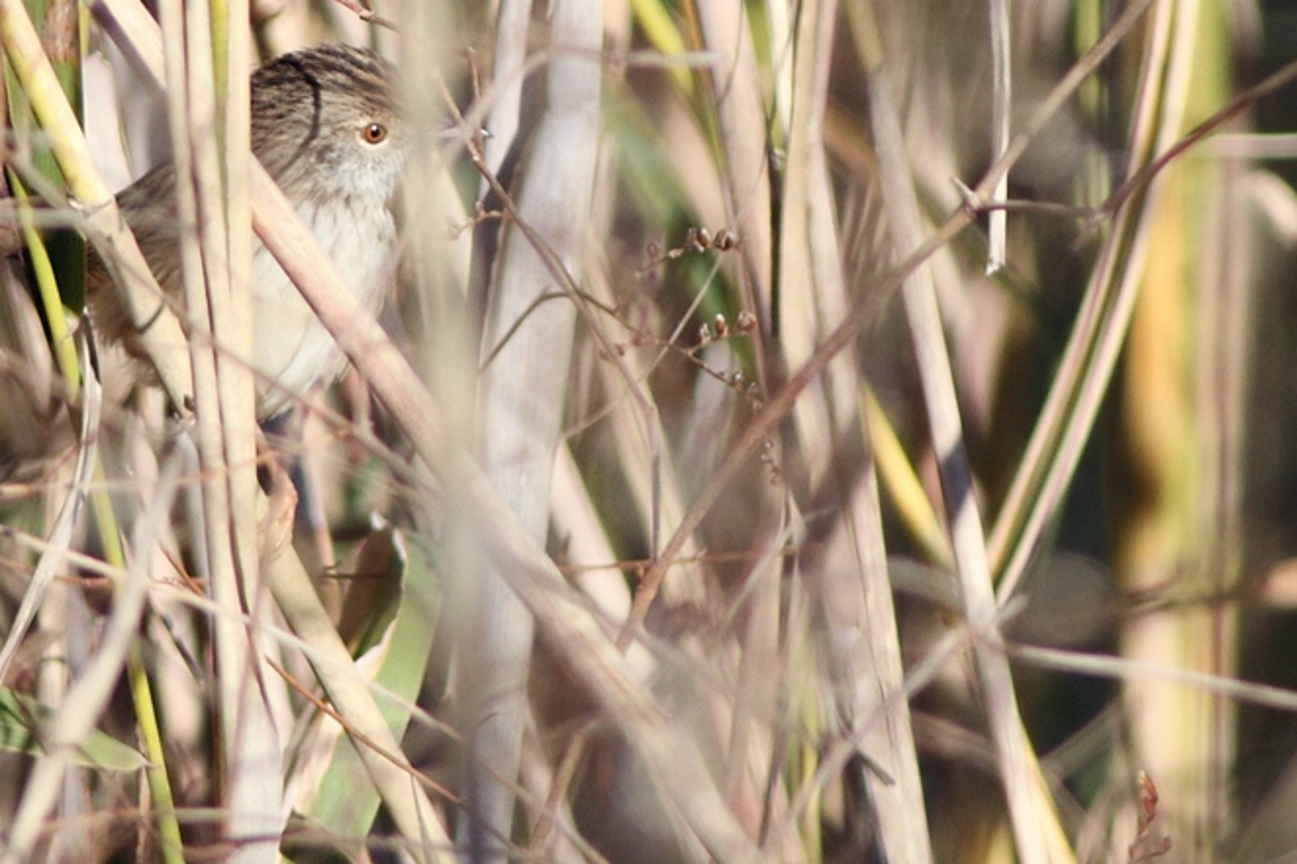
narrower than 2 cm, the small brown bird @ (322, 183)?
no

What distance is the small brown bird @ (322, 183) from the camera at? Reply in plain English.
Roughly 35.0 cm.

